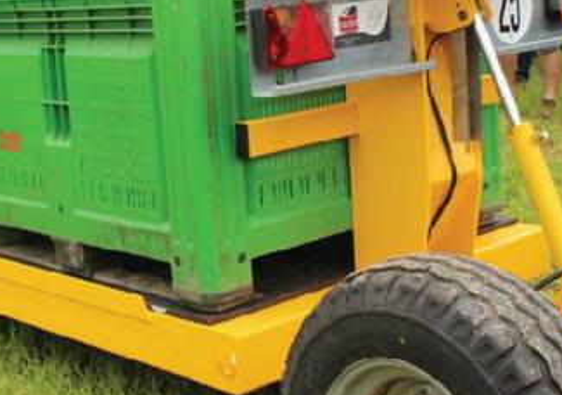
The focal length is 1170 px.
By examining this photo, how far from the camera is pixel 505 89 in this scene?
3265 mm

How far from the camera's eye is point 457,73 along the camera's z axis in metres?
3.45

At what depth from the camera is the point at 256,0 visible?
2914mm

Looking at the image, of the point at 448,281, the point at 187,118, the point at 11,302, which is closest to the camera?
the point at 448,281

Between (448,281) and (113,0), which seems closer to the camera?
(448,281)

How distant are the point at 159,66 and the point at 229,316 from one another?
745 millimetres

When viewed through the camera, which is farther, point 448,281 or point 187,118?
point 187,118

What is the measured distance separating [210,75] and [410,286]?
0.90 metres

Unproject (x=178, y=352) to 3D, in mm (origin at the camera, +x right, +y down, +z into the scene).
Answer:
(-297, 448, 3411)

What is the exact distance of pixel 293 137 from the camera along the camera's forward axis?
11.2 feet

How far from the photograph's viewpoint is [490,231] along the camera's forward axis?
4.25 metres

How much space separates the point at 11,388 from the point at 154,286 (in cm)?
75

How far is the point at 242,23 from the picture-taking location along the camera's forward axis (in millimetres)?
3315

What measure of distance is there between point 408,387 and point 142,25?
1.25 meters

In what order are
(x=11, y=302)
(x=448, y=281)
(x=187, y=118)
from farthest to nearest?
(x=11, y=302), (x=187, y=118), (x=448, y=281)

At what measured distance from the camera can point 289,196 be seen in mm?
3549

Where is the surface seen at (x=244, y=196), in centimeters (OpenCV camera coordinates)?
(-11, 0, 341)

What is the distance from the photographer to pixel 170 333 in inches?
135

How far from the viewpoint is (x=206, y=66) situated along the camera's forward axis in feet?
10.5

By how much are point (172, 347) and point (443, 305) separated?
1.07 m

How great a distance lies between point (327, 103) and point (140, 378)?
47.8 inches

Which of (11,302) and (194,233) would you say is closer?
(194,233)

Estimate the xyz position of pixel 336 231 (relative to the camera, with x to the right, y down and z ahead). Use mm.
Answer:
(172, 105, 3723)
